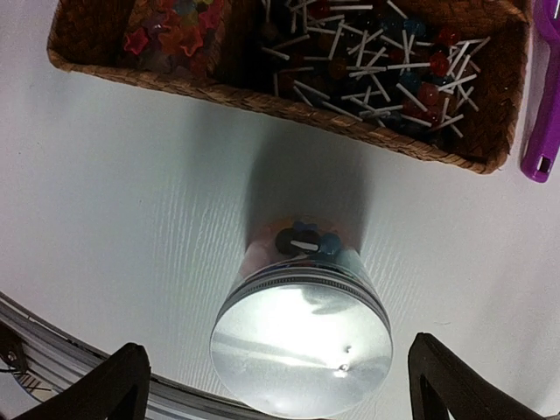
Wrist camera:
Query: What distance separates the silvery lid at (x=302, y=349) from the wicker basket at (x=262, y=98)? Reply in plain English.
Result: Just about 11cm.
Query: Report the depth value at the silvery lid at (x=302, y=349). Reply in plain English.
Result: It's 12cm away.
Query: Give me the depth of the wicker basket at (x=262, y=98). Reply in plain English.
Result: Estimated at 12cm.
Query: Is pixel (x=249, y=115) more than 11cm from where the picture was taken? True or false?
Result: True.
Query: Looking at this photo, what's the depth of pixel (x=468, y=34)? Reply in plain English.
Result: Maybe 15cm.
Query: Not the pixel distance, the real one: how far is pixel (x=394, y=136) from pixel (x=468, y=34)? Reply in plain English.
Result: About 12cm.
